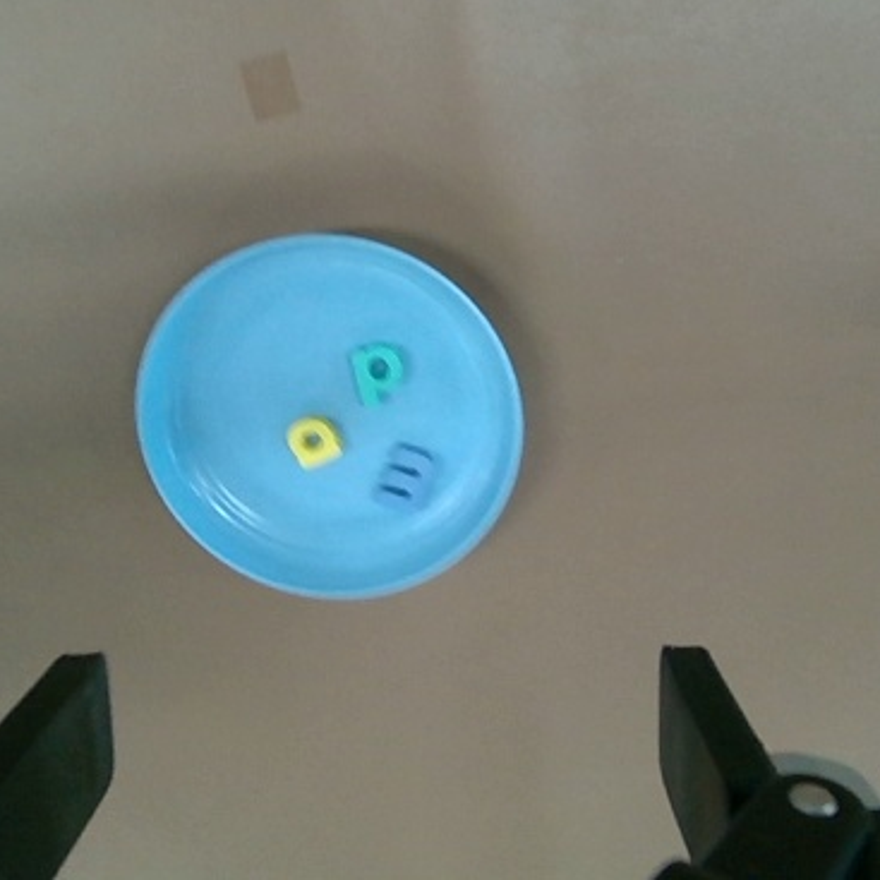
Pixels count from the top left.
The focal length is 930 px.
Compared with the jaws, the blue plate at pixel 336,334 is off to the left.
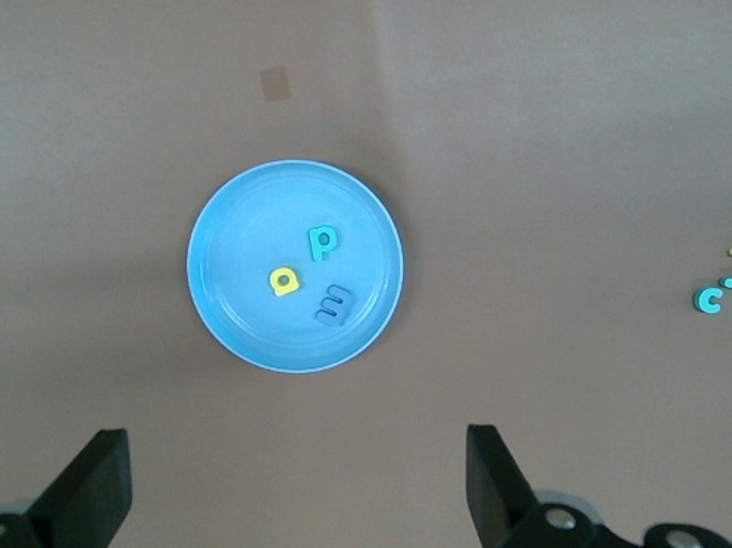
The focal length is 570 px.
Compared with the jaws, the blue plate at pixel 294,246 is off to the left.
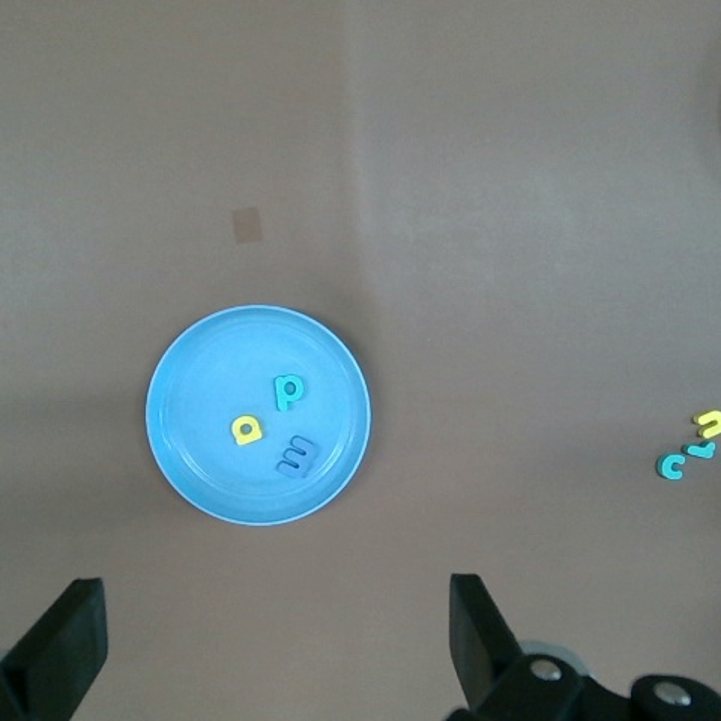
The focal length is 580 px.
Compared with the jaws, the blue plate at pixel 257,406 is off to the left.
